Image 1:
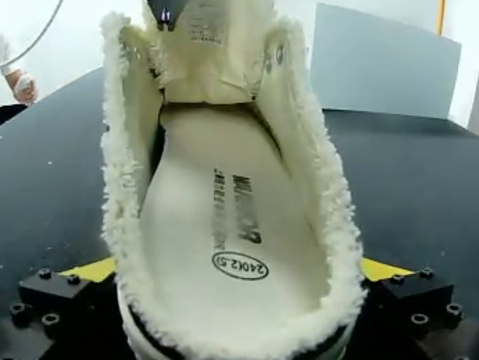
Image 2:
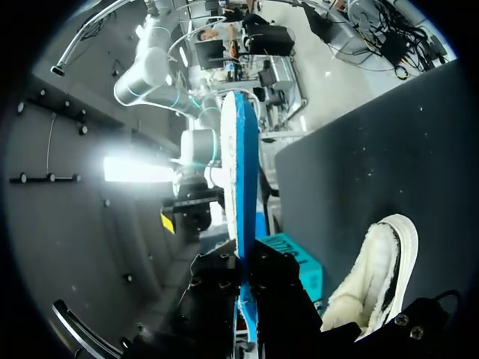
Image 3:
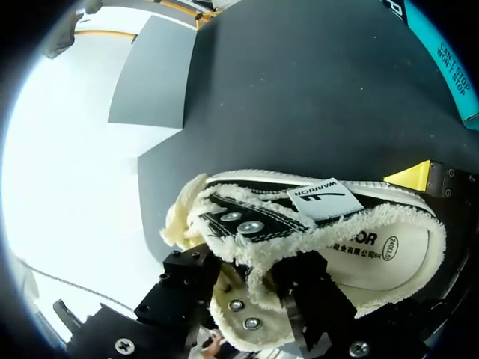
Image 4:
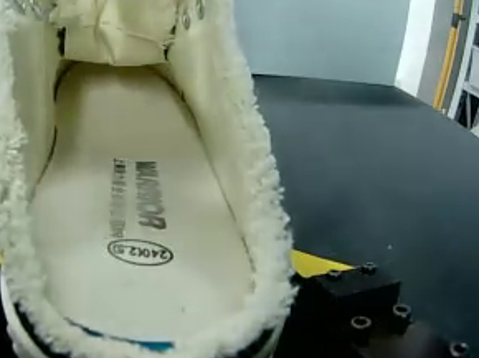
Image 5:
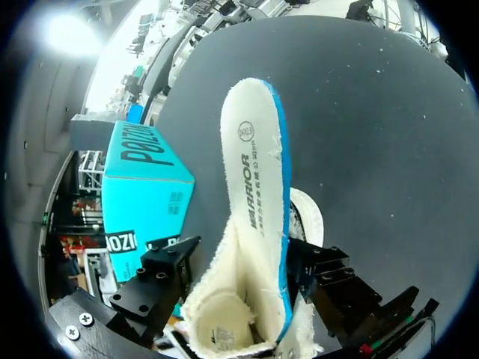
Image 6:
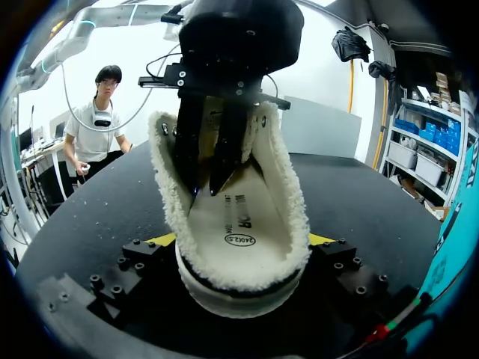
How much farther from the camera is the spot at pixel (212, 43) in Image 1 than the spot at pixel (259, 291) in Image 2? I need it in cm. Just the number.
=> 8.7
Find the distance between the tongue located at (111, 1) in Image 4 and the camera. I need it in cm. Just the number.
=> 13.5
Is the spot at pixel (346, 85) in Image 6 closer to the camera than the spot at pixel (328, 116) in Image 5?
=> no
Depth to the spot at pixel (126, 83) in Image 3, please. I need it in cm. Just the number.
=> 16.2
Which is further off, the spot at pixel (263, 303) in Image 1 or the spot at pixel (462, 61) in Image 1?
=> spot at pixel (462, 61) in Image 1
